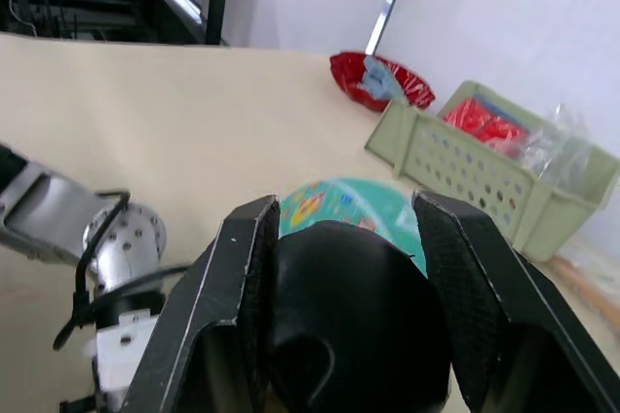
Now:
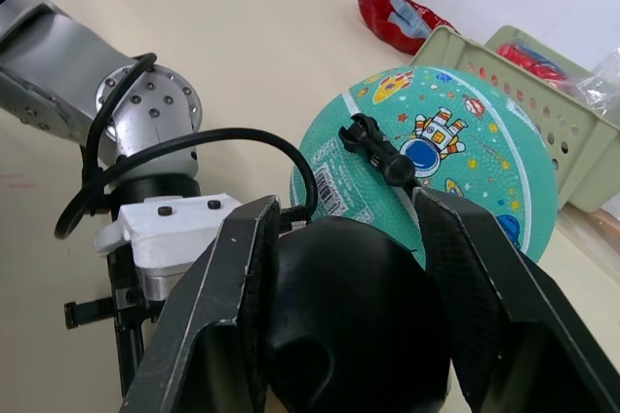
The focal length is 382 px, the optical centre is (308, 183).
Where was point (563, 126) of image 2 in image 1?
[509, 185]
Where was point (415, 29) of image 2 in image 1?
[383, 92]
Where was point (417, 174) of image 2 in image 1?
hidden
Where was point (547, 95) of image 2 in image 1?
[491, 159]
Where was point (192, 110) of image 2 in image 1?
[158, 236]
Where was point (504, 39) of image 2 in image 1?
[465, 94]
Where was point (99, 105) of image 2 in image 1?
[85, 245]
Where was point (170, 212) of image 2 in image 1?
[129, 340]
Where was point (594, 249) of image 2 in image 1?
hidden
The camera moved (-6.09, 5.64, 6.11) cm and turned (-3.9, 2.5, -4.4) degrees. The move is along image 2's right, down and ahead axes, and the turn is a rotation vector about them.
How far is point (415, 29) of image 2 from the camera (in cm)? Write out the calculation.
Same point in image 1: (383, 92)
Lens distortion: small
Corrected for the turn = (383, 92) rotated by (3.9, -2.5, 4.4) degrees = (375, 70)
Shift in y = 70 - 29 = 41 px
Pixels from centre = 70 - 183 = -113 px
Depth = (focal length * move down - pixels from centre * move ahead) / shift = (382 * 5.64 - (-113) * 6.11) / 41 = (2154.48 - (-690.43)) / 41 = 2844.91 / 41 = 69.4 cm
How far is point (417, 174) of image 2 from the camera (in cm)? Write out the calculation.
Same point in image 1: hidden, so can't triangulate
Depth by eye ~ 18.0 cm
